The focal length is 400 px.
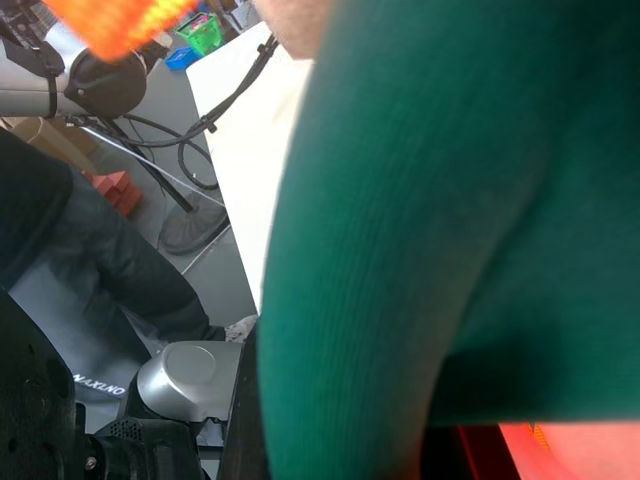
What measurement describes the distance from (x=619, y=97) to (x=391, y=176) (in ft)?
0.107

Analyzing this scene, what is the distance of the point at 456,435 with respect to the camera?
0.060 m

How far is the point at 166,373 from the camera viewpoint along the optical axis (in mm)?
387

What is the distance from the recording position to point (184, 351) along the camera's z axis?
1.341 ft

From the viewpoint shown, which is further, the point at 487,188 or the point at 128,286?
the point at 128,286

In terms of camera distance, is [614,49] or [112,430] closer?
[614,49]

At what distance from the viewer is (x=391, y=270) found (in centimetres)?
5.2

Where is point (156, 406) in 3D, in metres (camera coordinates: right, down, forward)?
(-0.156, 0.164, 0.385)

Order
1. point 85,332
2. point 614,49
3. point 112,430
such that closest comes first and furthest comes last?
point 614,49 → point 112,430 → point 85,332

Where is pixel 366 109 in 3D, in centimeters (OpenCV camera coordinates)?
(0.7, -1.7, 5.1)

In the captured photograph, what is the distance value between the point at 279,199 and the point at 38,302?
65.1 centimetres

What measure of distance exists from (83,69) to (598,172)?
43.0cm

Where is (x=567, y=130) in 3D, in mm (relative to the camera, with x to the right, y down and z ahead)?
(35, -15, 54)

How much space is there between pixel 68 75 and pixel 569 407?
438mm

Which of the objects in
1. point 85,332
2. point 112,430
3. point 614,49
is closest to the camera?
point 614,49

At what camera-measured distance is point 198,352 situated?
1.356 ft

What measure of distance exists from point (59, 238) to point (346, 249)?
687mm

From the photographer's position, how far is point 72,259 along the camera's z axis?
2.040 ft

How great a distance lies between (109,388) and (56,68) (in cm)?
51.8

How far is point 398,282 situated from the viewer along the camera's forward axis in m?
0.053

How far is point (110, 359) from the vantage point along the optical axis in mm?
656

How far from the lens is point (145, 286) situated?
813 millimetres
